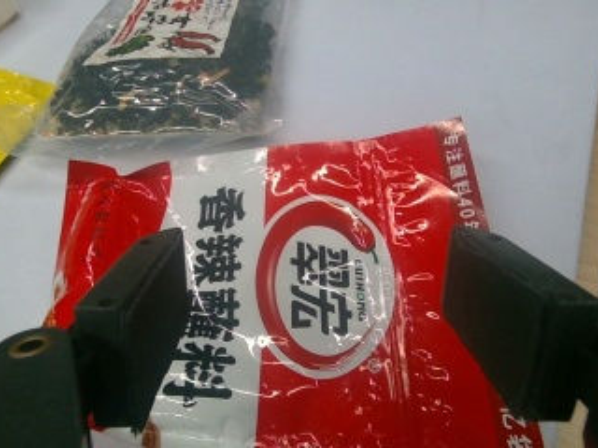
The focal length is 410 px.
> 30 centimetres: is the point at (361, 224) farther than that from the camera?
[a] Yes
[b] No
b
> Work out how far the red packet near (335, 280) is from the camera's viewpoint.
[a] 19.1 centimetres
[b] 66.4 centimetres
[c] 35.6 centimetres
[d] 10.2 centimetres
a
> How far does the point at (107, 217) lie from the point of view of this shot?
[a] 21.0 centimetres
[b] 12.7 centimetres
a
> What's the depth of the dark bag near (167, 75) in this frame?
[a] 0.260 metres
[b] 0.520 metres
a
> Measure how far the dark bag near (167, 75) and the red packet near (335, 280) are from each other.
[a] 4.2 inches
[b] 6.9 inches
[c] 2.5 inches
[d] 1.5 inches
b
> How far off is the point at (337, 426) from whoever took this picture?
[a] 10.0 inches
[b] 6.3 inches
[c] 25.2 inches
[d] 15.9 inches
b
